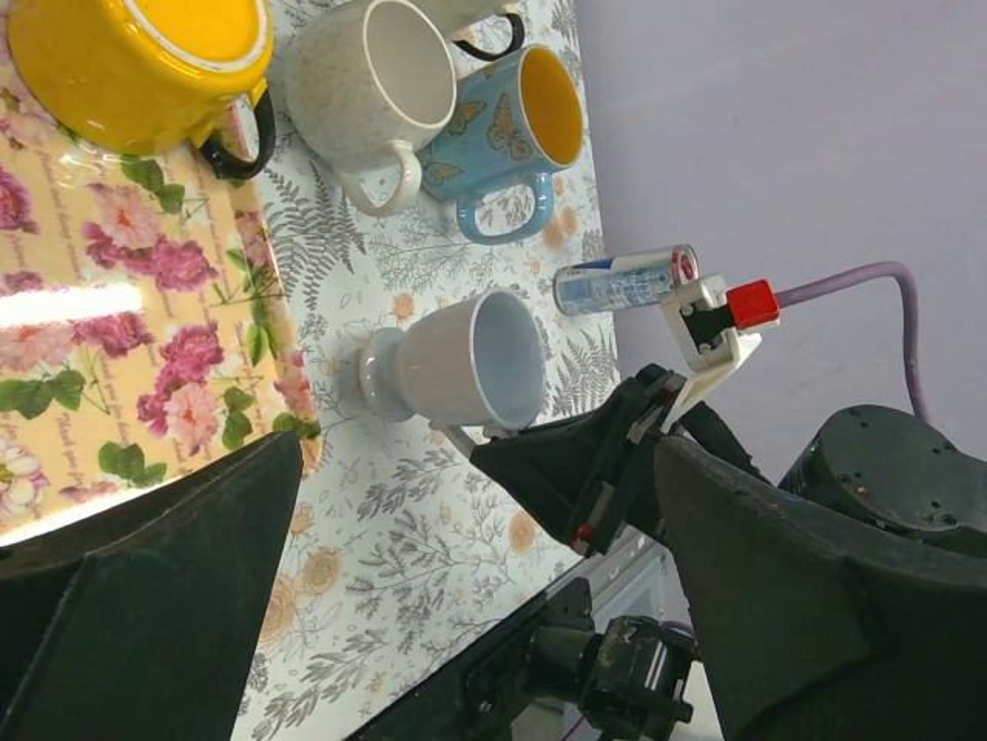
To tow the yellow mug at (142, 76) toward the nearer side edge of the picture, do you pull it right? no
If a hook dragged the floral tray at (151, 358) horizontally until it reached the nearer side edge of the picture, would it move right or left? left
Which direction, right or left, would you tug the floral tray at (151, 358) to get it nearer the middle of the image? right
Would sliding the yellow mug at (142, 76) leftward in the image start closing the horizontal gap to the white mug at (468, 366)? no
